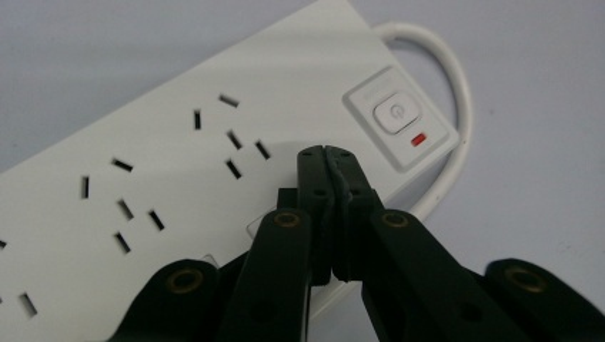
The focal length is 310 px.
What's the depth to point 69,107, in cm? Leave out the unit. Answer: 13.2
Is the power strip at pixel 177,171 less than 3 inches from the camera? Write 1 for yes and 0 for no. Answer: 0
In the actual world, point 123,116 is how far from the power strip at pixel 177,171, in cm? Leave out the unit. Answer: 2.9
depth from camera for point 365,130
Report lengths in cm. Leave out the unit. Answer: 11.9
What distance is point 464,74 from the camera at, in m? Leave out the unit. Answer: 0.152
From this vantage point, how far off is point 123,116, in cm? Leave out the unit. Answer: 11.1
